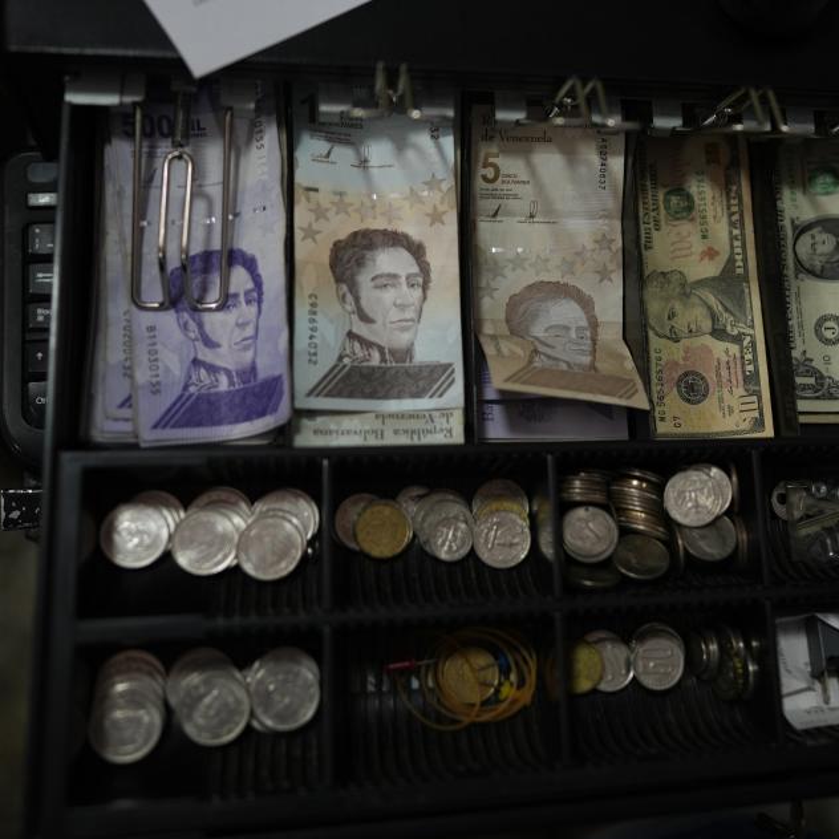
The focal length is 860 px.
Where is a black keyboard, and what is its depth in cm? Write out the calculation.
Pixel: (25, 300)
Opposite edges: (25, 465), (31, 152)
Size in pixels = sqrt((31 - 25)^2 + (465 - 152)^2) = 313 px
True size ≈ 15.0 cm
Depth = focal length * true size / size in pixels = 860 * 15.0 / 313 = 41.2 cm
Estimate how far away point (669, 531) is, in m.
0.40
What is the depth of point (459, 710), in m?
0.38
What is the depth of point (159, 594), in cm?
38.0
